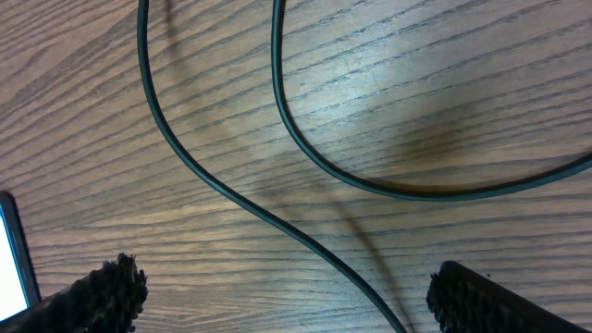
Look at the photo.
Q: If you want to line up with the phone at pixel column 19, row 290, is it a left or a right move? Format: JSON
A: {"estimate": "left"}
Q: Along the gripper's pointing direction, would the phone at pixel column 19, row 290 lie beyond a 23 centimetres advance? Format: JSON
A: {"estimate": false}
